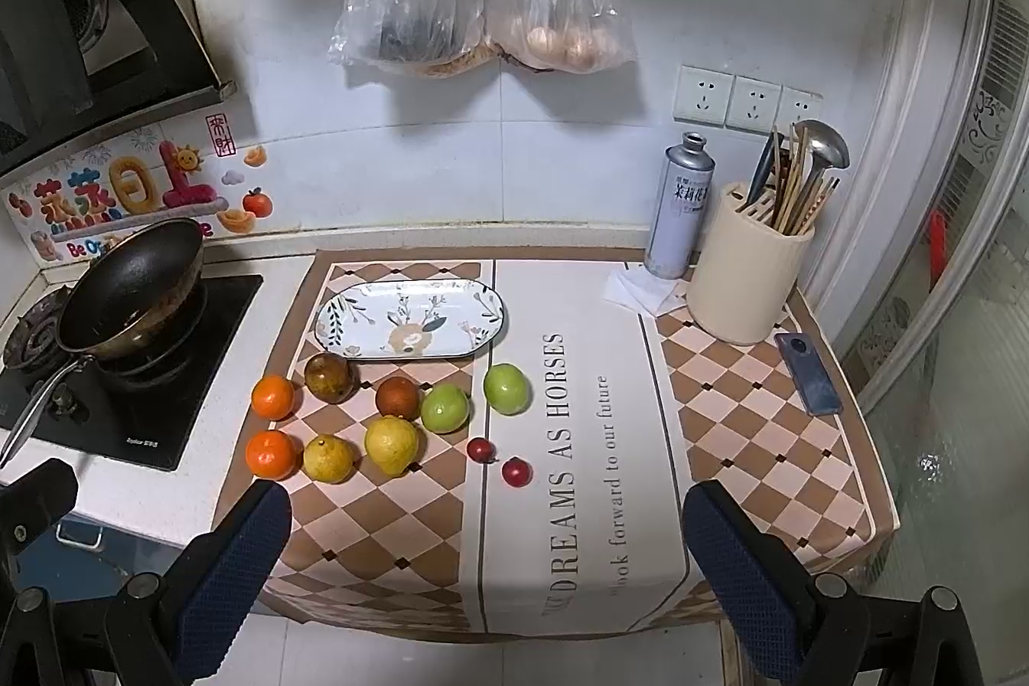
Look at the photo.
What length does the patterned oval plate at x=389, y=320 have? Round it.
Around 28 cm.
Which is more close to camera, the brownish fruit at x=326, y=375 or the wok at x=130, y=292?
The brownish fruit.
